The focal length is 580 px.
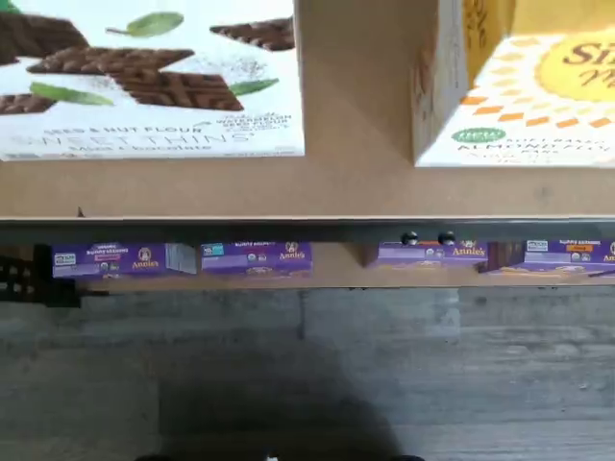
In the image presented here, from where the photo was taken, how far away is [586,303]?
0.972 meters

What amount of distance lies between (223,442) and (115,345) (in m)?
0.241

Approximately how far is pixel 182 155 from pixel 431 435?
2.650ft

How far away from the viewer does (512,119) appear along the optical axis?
202 millimetres

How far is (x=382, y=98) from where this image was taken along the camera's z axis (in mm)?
278

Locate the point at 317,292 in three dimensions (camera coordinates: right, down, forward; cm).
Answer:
(0.3, 8.7, 98.0)

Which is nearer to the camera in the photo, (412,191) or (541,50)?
(541,50)

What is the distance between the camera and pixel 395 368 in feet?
3.158

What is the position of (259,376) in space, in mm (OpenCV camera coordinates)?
(-93, 224, 964)

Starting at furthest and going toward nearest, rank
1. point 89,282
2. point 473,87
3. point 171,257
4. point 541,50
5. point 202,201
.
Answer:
point 89,282 > point 171,257 > point 202,201 > point 473,87 > point 541,50

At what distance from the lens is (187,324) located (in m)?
0.977

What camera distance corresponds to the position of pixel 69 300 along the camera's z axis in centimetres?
92.9

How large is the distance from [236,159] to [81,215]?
3.01 inches

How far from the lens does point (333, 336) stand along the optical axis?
0.971m

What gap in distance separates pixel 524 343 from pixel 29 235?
0.844 meters

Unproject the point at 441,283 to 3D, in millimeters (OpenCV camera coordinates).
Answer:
(201, 68, 924)

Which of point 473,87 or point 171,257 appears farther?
point 171,257

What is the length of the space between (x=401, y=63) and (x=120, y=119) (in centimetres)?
13.7

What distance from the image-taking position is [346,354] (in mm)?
966

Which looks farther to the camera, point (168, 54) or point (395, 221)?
point (395, 221)

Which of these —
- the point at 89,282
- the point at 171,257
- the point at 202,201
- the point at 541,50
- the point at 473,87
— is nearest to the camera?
the point at 541,50

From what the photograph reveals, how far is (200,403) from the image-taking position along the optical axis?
3.145 ft

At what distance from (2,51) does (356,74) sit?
16.4 cm
